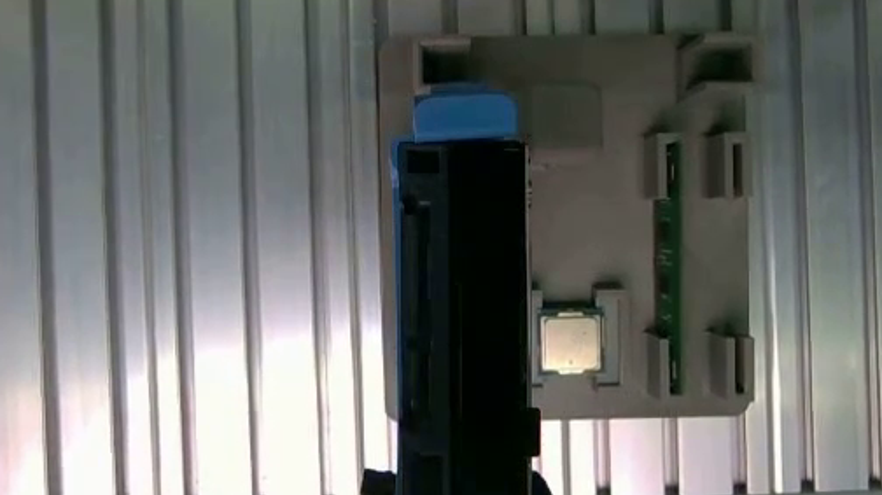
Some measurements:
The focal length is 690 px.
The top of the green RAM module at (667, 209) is 1.3 in above the tabletop.
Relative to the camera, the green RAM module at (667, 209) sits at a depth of 14.7 in.
